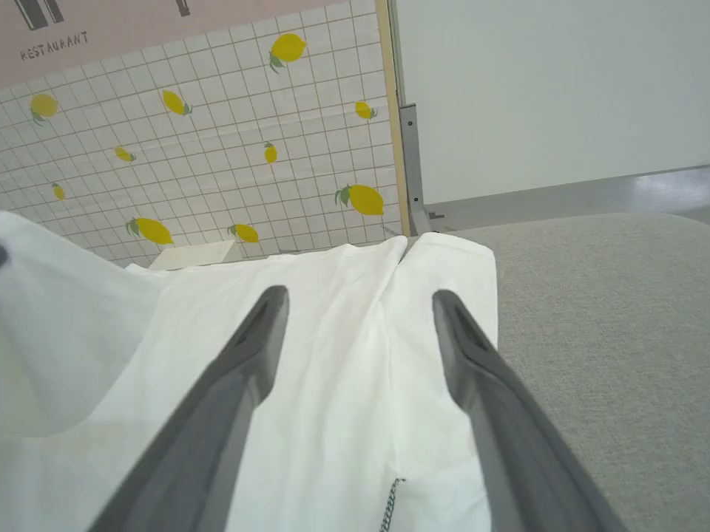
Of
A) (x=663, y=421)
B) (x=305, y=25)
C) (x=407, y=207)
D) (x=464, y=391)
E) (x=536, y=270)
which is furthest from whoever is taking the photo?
(x=407, y=207)

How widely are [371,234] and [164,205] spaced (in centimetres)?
56.4

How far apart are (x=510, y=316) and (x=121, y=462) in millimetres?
302

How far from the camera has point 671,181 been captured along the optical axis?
1131 mm

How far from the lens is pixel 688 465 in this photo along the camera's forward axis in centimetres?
19.3

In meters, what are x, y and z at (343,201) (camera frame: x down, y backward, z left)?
(-0.166, -0.932, 0.029)

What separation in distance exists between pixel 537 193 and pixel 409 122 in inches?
18.28

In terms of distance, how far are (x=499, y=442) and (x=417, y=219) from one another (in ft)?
3.322

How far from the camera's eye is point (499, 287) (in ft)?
1.077

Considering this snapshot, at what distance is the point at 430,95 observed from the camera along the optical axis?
3.116 feet

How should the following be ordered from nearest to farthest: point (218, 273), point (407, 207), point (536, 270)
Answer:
1. point (536, 270)
2. point (218, 273)
3. point (407, 207)

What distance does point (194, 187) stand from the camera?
925 millimetres

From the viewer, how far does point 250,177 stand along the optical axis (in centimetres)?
90.5

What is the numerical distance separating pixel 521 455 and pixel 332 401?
199 mm

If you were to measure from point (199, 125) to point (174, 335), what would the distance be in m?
0.665

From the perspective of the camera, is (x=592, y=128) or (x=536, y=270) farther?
(x=592, y=128)

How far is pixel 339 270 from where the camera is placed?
38.9cm

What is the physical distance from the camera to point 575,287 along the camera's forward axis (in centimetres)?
31.6

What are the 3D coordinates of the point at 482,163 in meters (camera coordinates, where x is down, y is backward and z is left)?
(-0.295, -1.047, -0.368)

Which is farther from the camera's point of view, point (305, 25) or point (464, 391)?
point (305, 25)

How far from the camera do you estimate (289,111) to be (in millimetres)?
812

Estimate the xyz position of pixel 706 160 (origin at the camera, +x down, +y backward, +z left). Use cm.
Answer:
(-30.3, -101.5, -100.8)

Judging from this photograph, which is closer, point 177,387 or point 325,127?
point 177,387
